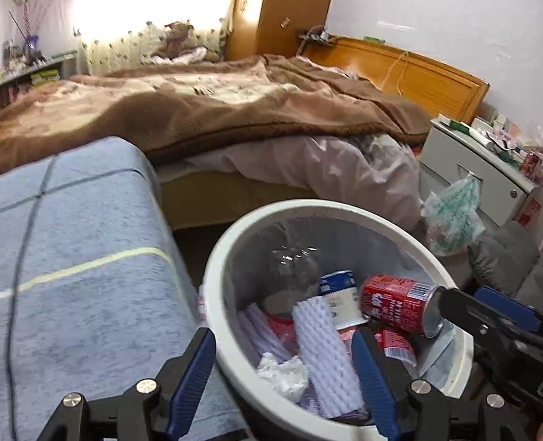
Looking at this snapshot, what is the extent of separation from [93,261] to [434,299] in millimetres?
295

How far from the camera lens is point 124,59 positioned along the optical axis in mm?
1922

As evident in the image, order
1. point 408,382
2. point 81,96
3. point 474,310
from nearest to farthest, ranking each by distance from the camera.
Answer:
point 408,382 → point 474,310 → point 81,96

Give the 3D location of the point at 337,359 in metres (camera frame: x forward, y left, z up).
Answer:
(0.187, -0.051, -0.106)

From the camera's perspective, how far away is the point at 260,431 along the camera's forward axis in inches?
5.34

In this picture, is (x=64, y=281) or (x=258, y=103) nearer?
(x=64, y=281)

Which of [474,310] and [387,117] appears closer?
[474,310]

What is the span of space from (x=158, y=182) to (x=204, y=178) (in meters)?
0.112

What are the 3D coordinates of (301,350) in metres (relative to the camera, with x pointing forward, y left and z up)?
(0.213, -0.026, -0.111)

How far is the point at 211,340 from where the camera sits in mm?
107

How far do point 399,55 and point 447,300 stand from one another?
5.063 ft

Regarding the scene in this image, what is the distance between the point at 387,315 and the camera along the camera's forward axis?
237 millimetres

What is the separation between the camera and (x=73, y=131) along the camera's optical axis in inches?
17.98

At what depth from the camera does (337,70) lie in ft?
4.821

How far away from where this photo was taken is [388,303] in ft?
0.779

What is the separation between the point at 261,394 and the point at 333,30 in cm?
225.6

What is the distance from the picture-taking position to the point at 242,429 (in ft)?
0.389

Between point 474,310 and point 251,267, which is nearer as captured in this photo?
point 474,310

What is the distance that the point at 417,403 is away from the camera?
0.058 m

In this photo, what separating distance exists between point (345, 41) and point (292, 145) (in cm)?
144.7

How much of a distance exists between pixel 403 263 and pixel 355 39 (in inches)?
69.22

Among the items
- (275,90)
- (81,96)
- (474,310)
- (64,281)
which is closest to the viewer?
(474,310)

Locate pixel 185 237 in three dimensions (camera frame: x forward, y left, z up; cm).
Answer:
(67.3, 22.0, -3.9)
